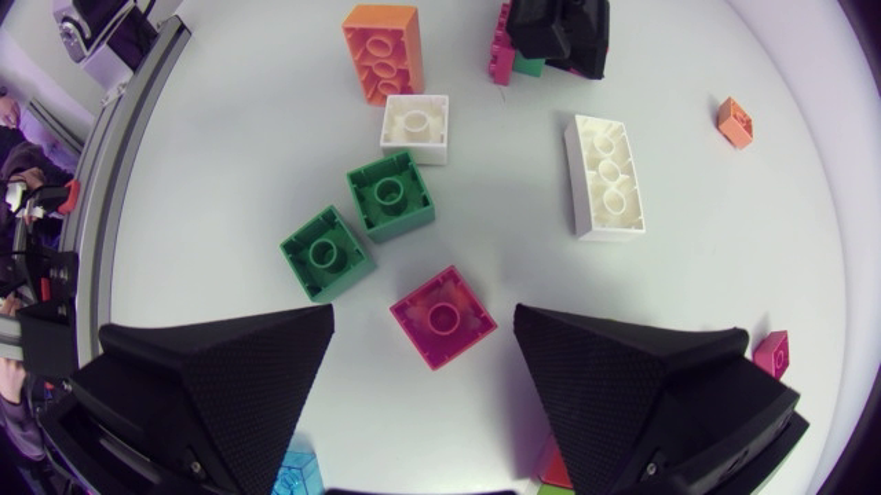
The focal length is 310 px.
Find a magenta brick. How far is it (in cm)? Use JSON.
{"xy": [445, 321], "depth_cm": 12.4}
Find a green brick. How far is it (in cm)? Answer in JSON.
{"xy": [325, 255], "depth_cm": 14.2}
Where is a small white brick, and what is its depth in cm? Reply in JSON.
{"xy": [417, 112], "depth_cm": 14.8}
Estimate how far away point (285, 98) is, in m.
0.184
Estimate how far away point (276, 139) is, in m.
0.175
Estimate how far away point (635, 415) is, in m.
0.046
